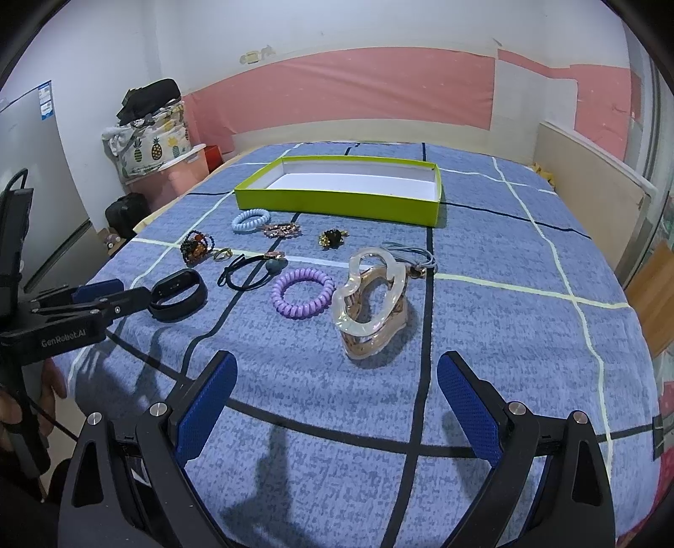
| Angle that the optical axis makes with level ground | 40 deg |
